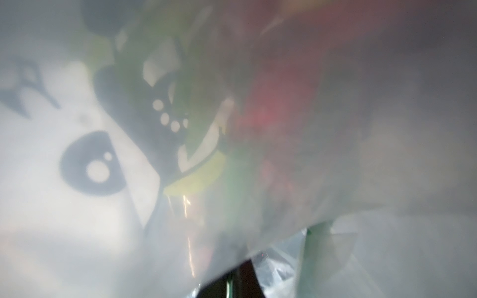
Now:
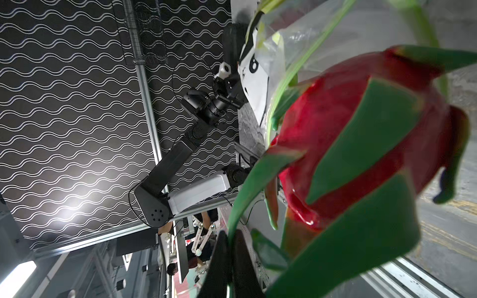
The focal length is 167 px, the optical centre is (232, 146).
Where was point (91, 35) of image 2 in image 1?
out of view
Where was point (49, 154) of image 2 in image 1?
out of view
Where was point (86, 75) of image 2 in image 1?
out of view
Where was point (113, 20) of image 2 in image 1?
out of view
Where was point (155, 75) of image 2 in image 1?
out of view
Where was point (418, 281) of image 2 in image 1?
out of view
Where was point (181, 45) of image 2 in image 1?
out of view
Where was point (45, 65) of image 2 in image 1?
out of view
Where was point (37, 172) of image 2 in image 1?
out of view
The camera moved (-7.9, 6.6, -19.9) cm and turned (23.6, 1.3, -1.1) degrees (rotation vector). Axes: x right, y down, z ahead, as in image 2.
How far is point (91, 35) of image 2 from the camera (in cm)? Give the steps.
In image 1: out of view, so can't triangulate
Estimated depth ~ 61.6 cm
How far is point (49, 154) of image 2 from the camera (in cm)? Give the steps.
In image 1: out of view, so can't triangulate
Estimated depth ~ 64.5 cm
